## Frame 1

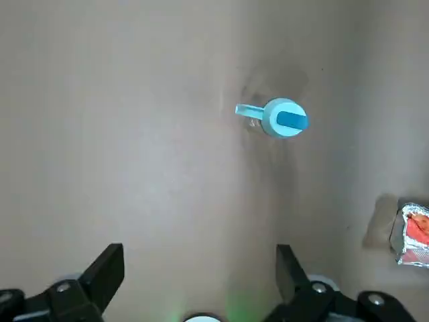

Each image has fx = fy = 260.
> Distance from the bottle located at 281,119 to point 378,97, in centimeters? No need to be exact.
34 cm
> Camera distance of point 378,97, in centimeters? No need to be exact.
59 cm
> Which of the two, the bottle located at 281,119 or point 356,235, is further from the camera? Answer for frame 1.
point 356,235
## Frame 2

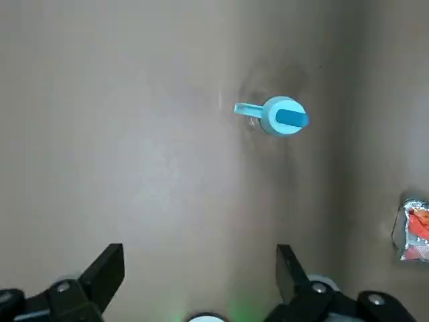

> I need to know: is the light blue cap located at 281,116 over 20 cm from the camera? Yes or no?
yes
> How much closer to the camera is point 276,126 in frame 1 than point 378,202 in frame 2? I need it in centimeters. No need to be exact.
24 cm
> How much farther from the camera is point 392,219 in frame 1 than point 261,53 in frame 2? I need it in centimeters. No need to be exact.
9 cm
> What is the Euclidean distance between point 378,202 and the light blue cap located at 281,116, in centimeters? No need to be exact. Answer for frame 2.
43 cm
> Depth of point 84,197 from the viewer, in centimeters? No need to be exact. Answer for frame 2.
63 cm
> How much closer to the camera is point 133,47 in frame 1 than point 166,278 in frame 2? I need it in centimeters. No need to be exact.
12 cm
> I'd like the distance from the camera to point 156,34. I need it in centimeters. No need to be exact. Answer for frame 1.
56 cm
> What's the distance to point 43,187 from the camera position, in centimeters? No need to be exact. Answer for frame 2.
62 cm
